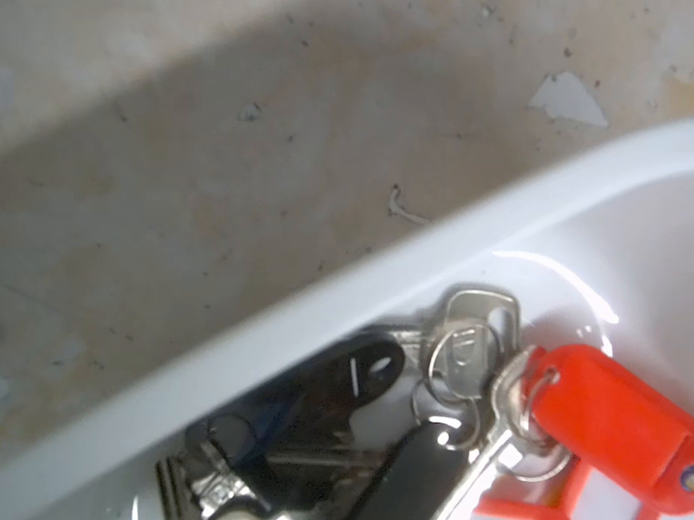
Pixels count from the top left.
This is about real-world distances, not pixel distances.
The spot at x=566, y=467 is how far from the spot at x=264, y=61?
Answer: 114 millimetres
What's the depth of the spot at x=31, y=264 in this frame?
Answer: 112 millimetres
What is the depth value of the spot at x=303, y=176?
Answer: 116 millimetres
